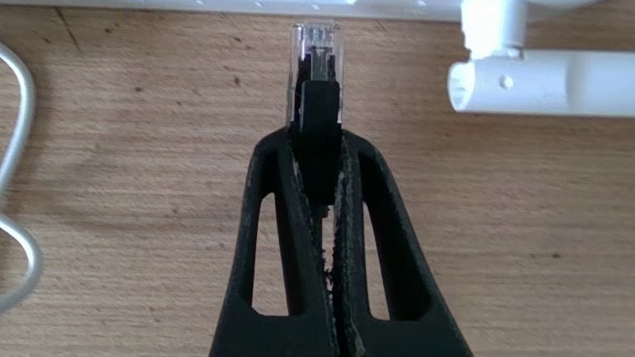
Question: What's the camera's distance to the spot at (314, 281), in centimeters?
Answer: About 8.9 cm.

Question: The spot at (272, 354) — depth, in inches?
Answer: Roughly 3.0 in from the viewpoint.

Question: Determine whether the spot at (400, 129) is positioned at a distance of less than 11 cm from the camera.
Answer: no

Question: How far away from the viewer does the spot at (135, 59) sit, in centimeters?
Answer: Roughly 13.4 cm.

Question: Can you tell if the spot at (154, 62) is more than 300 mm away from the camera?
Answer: no

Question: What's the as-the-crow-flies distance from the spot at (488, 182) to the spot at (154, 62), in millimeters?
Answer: It's about 92 mm.

